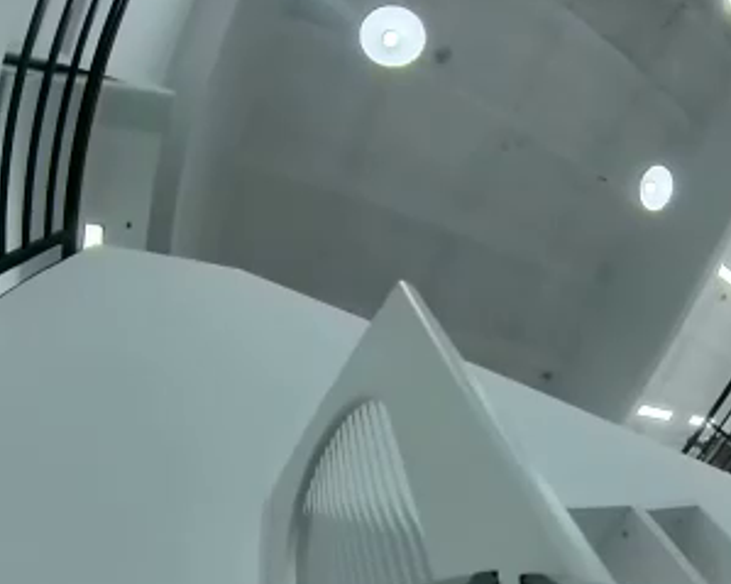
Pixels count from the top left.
**Question:** From where this photo was taken, how far away is pixel [685, 86]? (in metres)
**Answer:** 3.96 metres

**Question:** Give me the range from the camera to pixel [250, 152]. (in metres)
**Answer:** 4.46 metres

**Question:** Would you say pixel [658, 426] lies more than 2.6 metres from where the camera is? Return a boolean.
**Answer:** true

